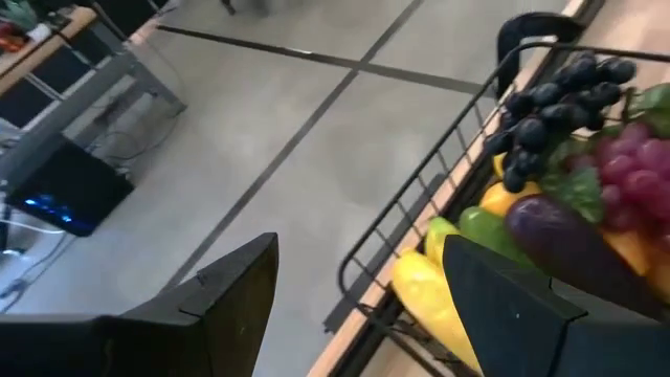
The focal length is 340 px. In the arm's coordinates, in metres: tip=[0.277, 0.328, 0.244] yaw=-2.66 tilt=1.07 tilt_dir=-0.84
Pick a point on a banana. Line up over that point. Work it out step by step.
Banana: at (429, 298)
Spot straight below the gripper: (442, 344)
Error right in the picture ≈ -0.002 m
Error up in the picture ≈ 0.026 m
Picture right, in the arm's axes = (cos(yaw), sin(yaw)) = (cos(-2.66), sin(-2.66)) = (-0.886, -0.463)
Picture up, in the arm's axes = (-sin(yaw), cos(yaw)) = (0.463, -0.886)
Move = error right · picture right + error up · picture up = -0.002 · (-0.886, -0.463) + 0.026 · (0.463, -0.886) = (0.014, -0.022) m
Target = tip + move = (0.277, 0.328) + (0.014, -0.022) = (0.291, 0.306) m
Distance to move = √(0.014² + (-0.022)²) = 0.026 m
Lined up already (within 0.02 m)? 0.026 ≥ 0.02, so no
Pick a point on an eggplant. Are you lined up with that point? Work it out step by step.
Eggplant: at (576, 236)
Spot straight below the gripper: (442, 344)
Error right in the picture ≈ 0.088 m
Error up in the picture ≈ 0.049 m
Picture right, in the arm's axes = (cos(yaw), sin(yaw)) = (cos(-2.66), sin(-2.66)) = (-0.886, -0.463)
Picture up, in the arm's axes = (-sin(yaw), cos(yaw)) = (0.463, -0.886)
Move = error right · picture right + error up · picture up = 0.088 · (-0.886, -0.463) + 0.049 · (0.463, -0.886) = (-0.055, -0.084) m
Target = tip + move = (0.277, 0.328) + (-0.055, -0.084) = (0.222, 0.244) m
Distance to move = √((-0.055)² + (-0.084)²) = 0.100 m
Lined up (within 0.02 m)? 0.100 ≥ 0.02, so no
